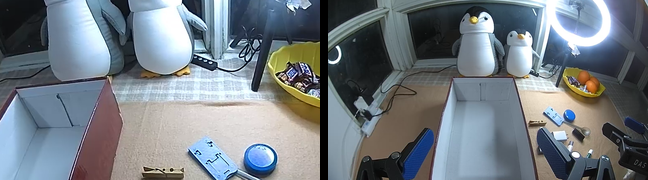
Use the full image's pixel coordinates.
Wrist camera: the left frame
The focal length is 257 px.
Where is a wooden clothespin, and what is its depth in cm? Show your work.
Pixel: (163, 172)
Opposite edges: (141, 172), (183, 173)
Span in pixels = √((183 − 141)² + (173 − 172)²) = 42 px
True span ≈ 6.0 cm
Distance = focal length × true span ÷ span in pixels = 257 × 6.0 ÷ 42 = 36.7 cm
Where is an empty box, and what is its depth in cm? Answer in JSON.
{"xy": [101, 157], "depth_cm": 33.1}
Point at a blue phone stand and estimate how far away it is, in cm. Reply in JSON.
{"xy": [212, 159], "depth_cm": 37.1}
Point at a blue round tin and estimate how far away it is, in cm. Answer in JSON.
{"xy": [261, 159], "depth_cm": 35.7}
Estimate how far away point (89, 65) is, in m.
0.492
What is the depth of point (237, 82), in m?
0.511
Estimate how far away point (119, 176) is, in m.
0.365
